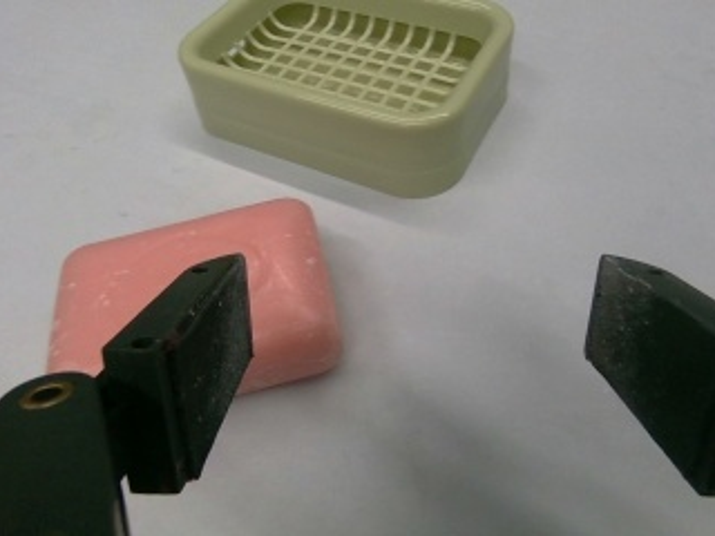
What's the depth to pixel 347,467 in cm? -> 13.1cm
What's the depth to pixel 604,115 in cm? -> 19.6cm
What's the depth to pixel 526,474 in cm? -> 12.5cm
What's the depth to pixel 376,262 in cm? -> 16.7cm
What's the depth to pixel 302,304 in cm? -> 13.0cm
